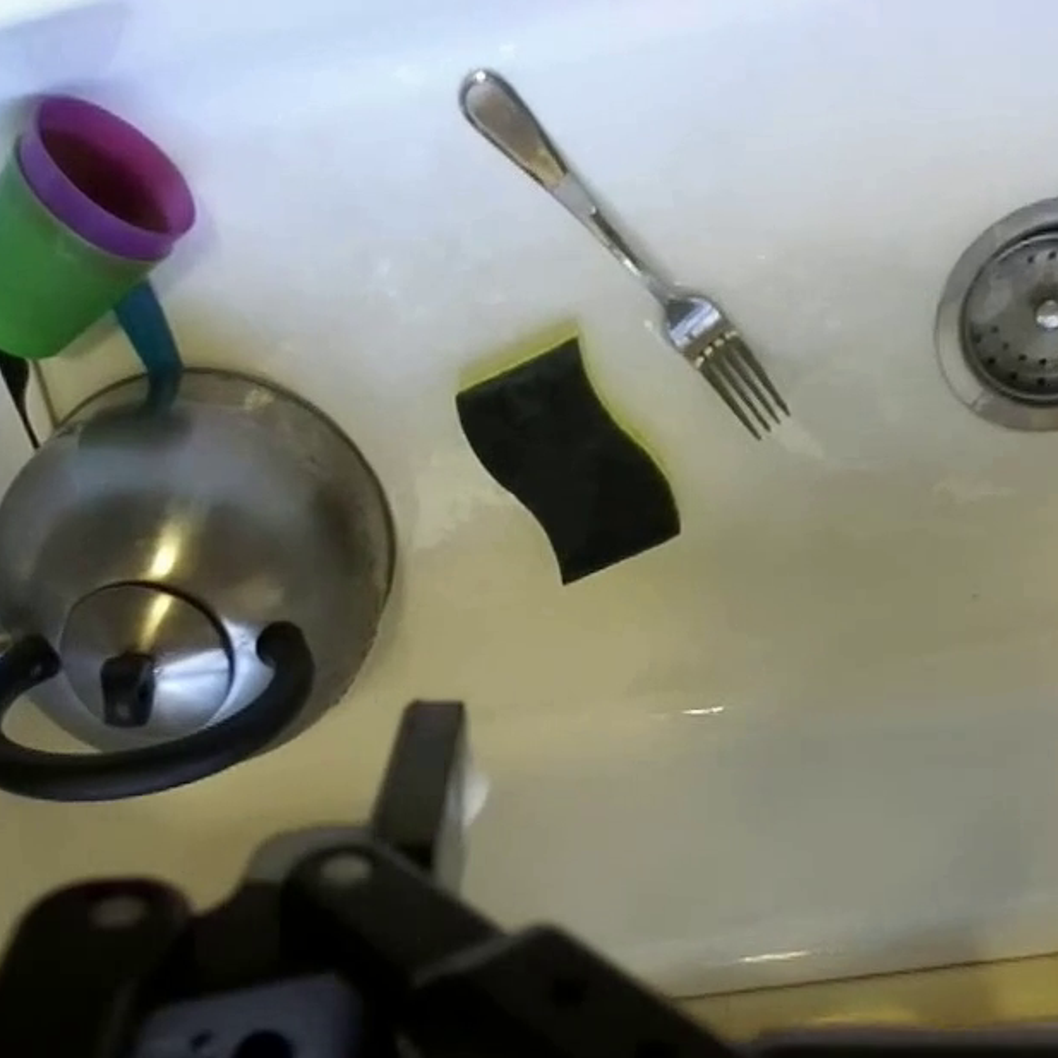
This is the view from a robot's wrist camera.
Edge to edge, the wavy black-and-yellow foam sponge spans 6.5 cm.
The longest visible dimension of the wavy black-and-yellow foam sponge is 11.6 cm.
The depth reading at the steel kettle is 55.3 cm.
